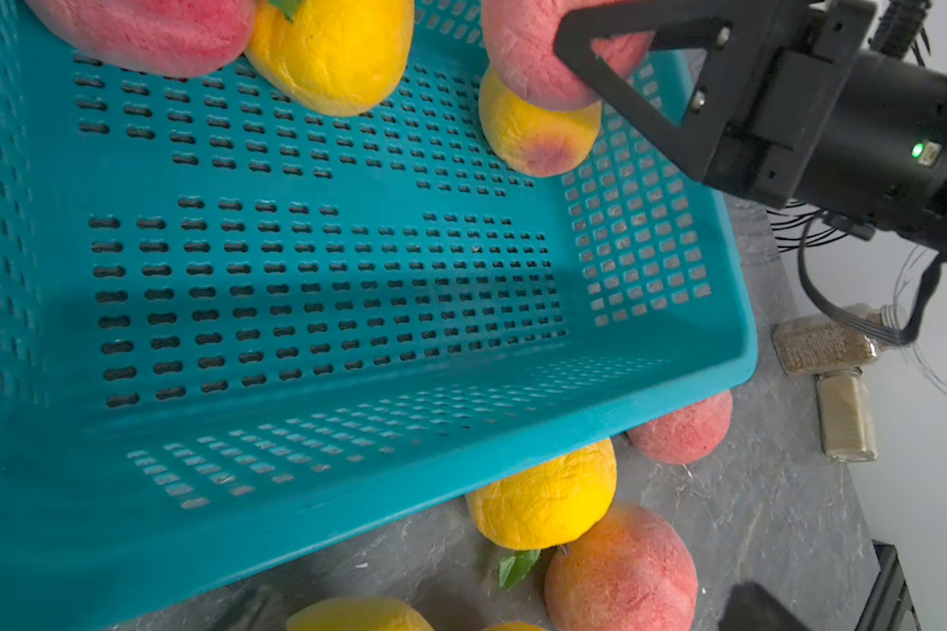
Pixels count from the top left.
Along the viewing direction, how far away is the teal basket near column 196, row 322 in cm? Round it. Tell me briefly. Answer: About 22 centimetres.
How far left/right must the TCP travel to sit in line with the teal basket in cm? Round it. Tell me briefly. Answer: About 12 centimetres left, I think.
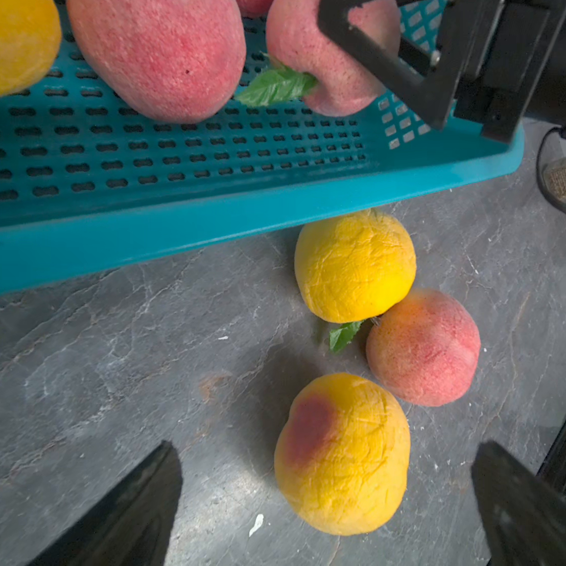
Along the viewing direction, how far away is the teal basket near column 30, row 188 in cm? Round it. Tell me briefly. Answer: About 16 centimetres.
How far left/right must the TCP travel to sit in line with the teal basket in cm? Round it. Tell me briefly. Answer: About 14 centimetres left, I think.
